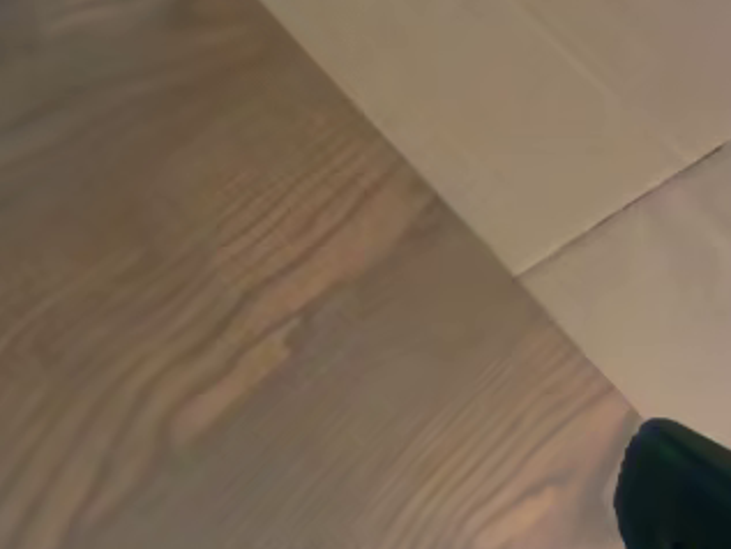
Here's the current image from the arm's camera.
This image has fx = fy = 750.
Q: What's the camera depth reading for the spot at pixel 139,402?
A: 0.451 m
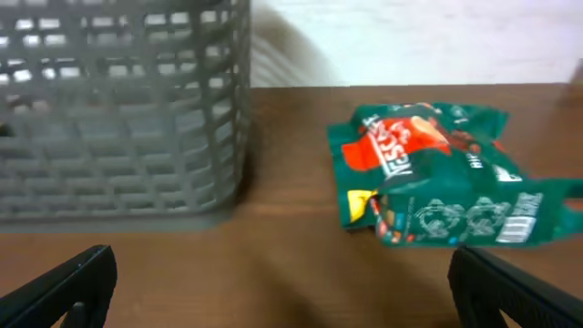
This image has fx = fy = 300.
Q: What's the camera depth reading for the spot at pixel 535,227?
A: 0.271 m
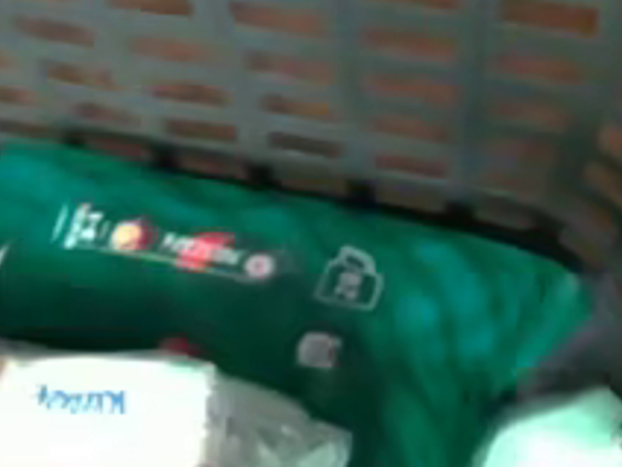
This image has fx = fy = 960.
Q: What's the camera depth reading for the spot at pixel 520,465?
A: 0.265 m
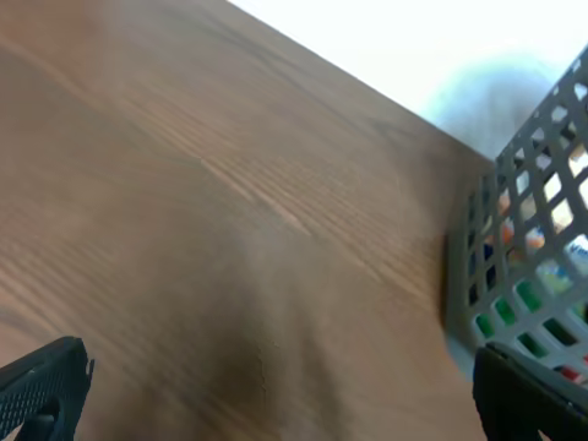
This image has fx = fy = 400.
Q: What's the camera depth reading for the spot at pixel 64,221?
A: 0.271 m
